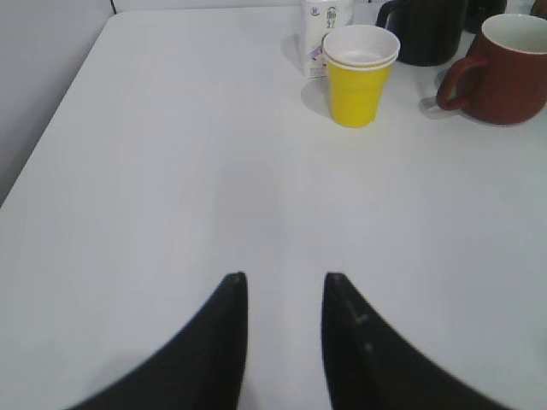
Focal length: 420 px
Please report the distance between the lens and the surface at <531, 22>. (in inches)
17.0 in
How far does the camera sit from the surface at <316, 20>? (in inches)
18.2 in
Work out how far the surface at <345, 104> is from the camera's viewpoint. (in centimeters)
42.8 cm
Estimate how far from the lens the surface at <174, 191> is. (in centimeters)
39.7 cm
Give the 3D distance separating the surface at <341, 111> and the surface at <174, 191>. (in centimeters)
18.8 cm
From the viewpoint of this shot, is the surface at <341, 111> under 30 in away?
Yep
